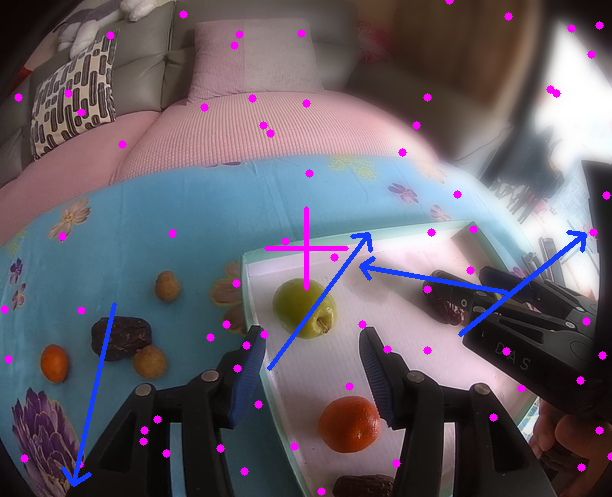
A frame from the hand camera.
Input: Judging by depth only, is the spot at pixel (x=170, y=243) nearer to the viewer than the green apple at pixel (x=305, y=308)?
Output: No
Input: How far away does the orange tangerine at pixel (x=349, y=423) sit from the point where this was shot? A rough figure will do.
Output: 11cm
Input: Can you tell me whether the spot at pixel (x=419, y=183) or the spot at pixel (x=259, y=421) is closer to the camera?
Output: The spot at pixel (x=259, y=421)
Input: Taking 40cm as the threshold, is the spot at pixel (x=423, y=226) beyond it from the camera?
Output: No
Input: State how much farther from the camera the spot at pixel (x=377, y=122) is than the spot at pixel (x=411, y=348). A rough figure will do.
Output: 28cm
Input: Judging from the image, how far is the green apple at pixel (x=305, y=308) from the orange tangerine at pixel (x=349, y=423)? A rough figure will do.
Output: 7cm
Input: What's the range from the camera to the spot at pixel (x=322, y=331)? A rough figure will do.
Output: 14cm
